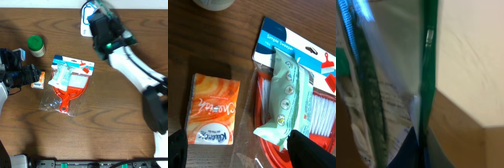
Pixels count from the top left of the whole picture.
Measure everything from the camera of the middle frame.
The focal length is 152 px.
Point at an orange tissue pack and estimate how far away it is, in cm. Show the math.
Location: (212, 109)
Opposite edges: (207, 144), (215, 77)
Span in the image = sqrt((215 - 207)^2 + (144 - 77)^2) = 67 px
Actual span ≈ 7.1 cm
Depth = focal length * actual span / span in the image = 152 * 7.1 / 67 = 16.1 cm
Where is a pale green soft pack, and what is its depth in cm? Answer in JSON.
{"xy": [288, 100], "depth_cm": 18.0}
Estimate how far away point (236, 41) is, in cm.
20.8
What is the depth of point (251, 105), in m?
0.210
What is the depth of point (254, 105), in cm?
20.9
